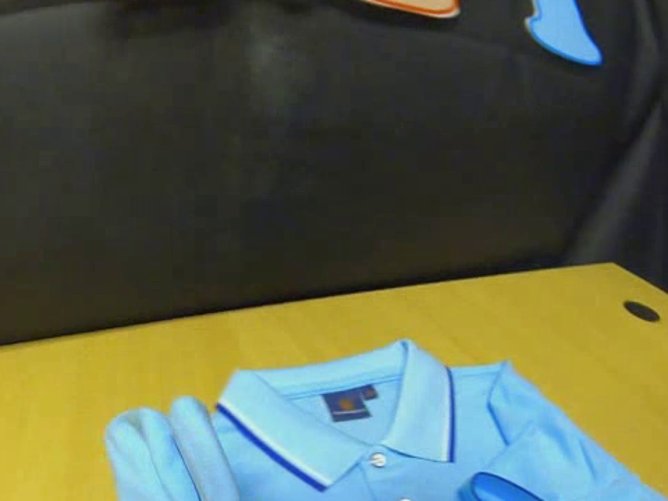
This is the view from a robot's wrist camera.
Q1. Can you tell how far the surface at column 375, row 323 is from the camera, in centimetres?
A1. It's about 37.3 cm away.

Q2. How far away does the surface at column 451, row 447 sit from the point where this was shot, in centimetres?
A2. 23.3 cm.

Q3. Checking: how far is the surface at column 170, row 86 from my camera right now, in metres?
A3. Roughly 0.304 m from the viewpoint.

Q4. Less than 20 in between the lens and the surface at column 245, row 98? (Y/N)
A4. Y

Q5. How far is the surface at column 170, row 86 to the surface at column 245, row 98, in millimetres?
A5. Best guess: 59 mm.

